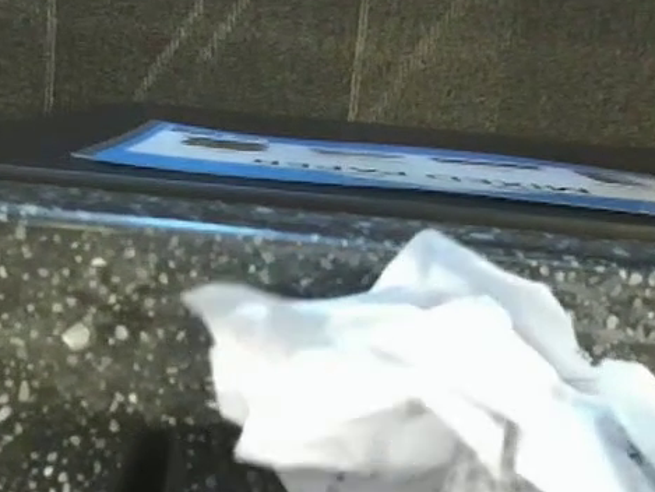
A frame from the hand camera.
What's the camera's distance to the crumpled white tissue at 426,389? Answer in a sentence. It's 0.159 m away.
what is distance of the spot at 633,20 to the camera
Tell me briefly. Roughly 1.047 m.
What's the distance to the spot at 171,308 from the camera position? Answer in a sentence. The camera is 0.198 m from the spot at 171,308.
